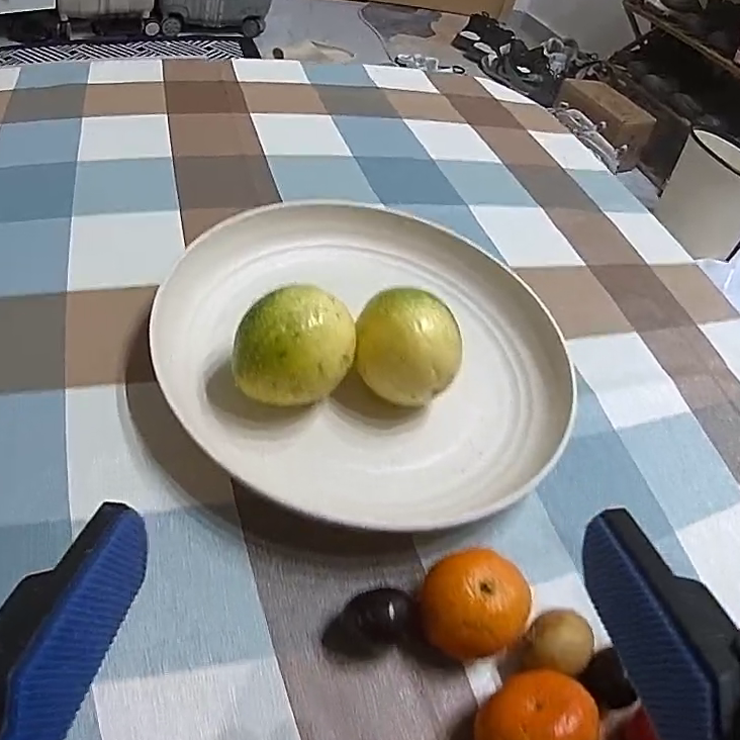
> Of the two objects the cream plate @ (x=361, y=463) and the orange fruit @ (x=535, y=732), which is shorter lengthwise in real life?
the orange fruit
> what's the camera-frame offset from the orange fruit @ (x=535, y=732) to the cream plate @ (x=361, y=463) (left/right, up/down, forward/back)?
left by 5.4 cm, up by 7.1 cm, forward by 9.4 cm
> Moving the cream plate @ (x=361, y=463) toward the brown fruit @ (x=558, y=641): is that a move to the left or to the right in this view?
right
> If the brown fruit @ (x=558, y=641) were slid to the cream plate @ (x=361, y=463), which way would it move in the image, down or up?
up
